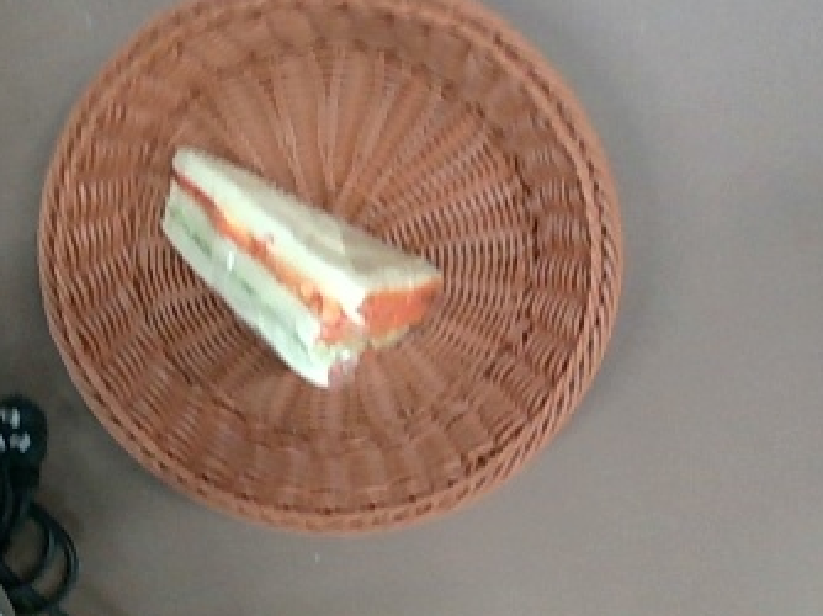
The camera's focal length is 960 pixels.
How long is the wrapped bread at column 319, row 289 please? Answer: 14.2 cm
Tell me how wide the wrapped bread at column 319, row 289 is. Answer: 7.2 cm
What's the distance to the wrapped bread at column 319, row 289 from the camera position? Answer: 45.0 cm
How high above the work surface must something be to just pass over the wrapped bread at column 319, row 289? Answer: 9.8 cm
